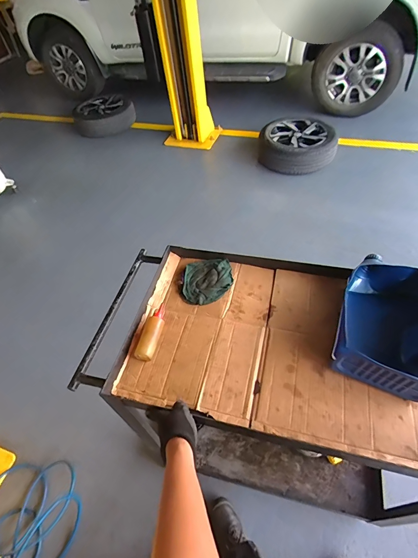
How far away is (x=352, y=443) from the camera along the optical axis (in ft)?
1.996

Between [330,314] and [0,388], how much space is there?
5.628 feet

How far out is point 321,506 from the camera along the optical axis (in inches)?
46.12

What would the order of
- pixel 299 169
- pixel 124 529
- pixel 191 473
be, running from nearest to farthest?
pixel 191 473
pixel 124 529
pixel 299 169

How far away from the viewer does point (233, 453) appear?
129.4cm

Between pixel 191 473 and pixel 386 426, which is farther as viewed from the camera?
pixel 386 426

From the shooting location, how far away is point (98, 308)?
198.4 centimetres

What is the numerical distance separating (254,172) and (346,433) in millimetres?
2230

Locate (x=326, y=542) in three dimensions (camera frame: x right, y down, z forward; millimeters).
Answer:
(427, 956, 1147)

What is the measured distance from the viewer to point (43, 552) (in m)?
1.199

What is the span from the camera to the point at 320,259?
7.813 feet

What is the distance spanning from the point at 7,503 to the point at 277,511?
3.609 ft

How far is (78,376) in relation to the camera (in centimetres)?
73.7

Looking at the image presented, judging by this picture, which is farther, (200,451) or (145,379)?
(200,451)

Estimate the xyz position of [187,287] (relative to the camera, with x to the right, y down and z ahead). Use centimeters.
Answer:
(-6.1, 2.4, 88.2)

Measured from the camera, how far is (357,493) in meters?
1.165

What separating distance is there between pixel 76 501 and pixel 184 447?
1036 millimetres

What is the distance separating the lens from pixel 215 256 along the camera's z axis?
37.01 inches

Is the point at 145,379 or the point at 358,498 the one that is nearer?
the point at 145,379

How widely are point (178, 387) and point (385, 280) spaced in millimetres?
561

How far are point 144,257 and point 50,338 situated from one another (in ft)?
3.935

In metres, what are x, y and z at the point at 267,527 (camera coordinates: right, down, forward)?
(0.215, 0.910, 1.156)

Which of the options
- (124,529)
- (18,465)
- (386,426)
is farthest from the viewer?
(18,465)
